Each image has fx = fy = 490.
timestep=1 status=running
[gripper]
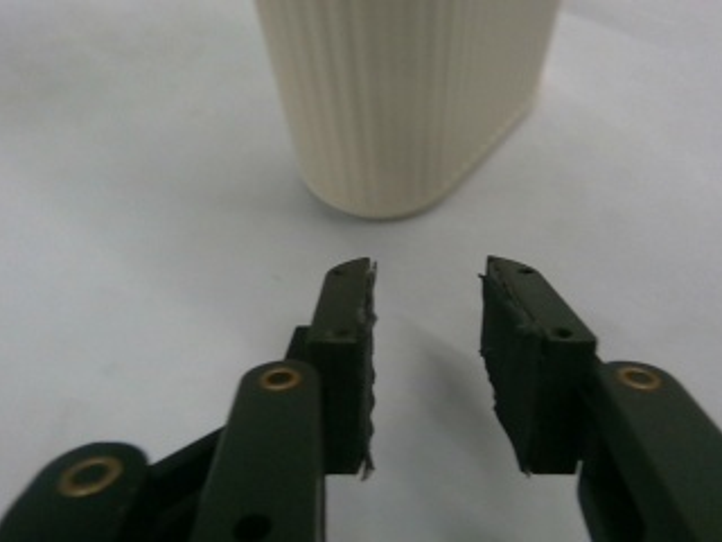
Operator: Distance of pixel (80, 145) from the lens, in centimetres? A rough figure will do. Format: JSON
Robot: {"answer_cm": 18}
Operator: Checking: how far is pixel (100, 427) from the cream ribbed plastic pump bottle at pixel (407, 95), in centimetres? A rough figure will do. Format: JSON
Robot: {"answer_cm": 11}
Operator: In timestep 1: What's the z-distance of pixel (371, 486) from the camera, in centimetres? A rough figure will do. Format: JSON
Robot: {"answer_cm": 11}
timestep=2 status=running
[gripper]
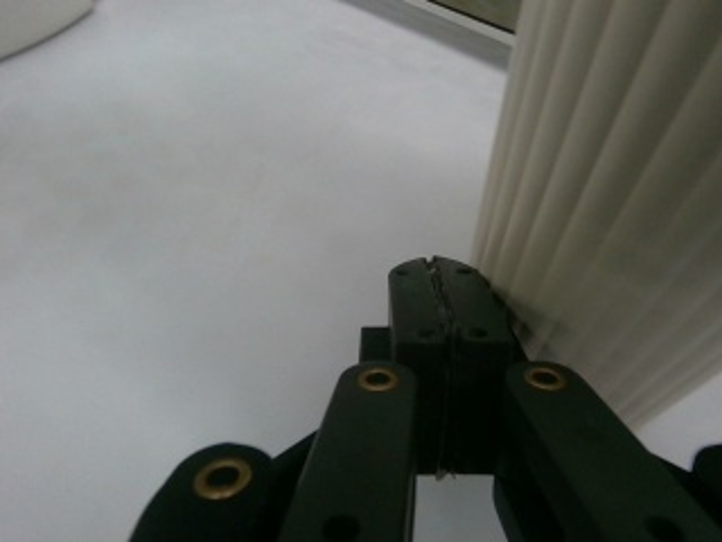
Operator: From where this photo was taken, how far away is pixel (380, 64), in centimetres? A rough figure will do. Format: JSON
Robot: {"answer_cm": 21}
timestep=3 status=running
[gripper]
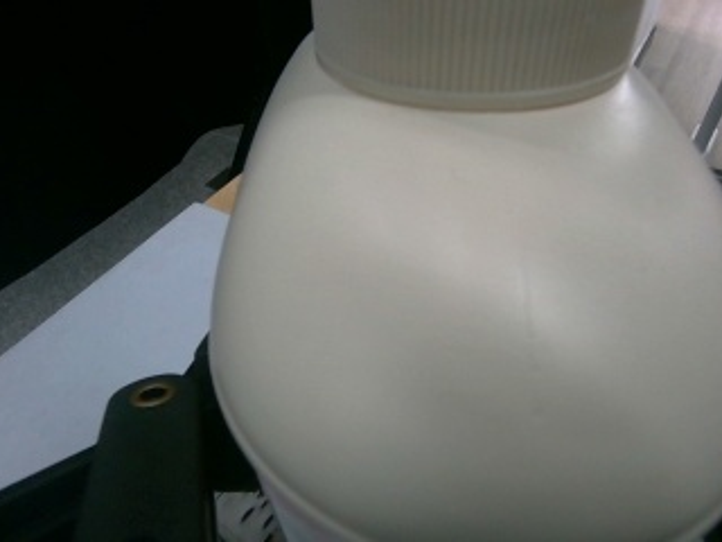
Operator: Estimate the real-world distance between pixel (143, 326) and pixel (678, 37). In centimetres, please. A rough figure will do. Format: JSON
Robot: {"answer_cm": 235}
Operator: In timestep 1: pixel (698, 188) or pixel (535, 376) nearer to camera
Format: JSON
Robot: {"answer": "pixel (535, 376)"}
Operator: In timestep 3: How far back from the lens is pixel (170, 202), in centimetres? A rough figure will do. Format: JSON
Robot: {"answer_cm": 153}
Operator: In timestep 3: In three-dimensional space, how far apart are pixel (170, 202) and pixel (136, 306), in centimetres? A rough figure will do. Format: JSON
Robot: {"answer_cm": 123}
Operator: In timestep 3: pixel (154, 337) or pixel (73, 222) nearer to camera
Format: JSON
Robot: {"answer": "pixel (154, 337)"}
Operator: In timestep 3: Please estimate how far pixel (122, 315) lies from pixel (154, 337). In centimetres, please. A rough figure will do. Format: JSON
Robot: {"answer_cm": 4}
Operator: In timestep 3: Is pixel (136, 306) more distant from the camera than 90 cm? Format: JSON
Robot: {"answer": false}
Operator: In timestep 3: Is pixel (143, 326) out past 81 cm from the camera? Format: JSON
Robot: {"answer": false}
